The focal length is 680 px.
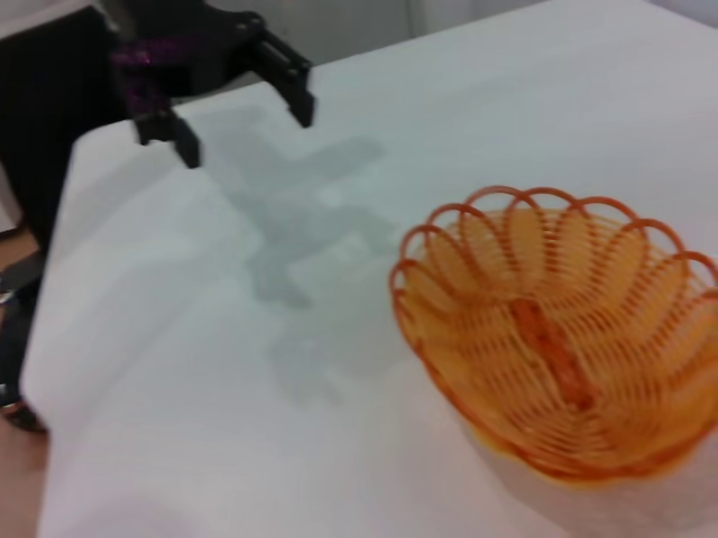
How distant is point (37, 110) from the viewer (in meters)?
1.00

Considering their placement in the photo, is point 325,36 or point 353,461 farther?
point 325,36

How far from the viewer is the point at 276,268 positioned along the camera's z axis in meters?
0.47

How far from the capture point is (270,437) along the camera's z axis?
35.8 cm

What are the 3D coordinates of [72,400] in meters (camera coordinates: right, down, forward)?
(-0.174, 0.077, 0.406)

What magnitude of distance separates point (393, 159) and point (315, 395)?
9.94 inches

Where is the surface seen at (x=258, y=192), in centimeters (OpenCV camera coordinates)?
(-8.9, -6.5, 56.3)

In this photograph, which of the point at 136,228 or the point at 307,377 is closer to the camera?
the point at 307,377

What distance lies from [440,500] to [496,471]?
30mm

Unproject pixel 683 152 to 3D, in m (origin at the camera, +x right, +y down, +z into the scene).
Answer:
(0.227, -0.084, 0.491)

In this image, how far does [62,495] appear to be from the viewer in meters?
0.35

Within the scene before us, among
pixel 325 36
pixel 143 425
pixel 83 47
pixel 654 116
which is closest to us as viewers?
pixel 143 425

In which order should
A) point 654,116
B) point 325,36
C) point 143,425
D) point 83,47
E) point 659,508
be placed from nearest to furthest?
point 659,508 < point 143,425 < point 654,116 < point 83,47 < point 325,36

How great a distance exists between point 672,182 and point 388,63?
1.174 ft

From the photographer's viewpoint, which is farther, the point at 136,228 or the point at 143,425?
the point at 136,228

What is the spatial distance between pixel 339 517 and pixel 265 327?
5.74 inches

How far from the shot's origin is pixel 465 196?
500 millimetres

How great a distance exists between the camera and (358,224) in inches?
19.63

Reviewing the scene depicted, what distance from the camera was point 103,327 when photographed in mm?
457

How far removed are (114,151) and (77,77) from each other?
414 millimetres

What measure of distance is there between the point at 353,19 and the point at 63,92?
672mm

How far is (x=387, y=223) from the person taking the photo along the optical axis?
1.617ft

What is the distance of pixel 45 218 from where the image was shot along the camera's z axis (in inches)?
42.79
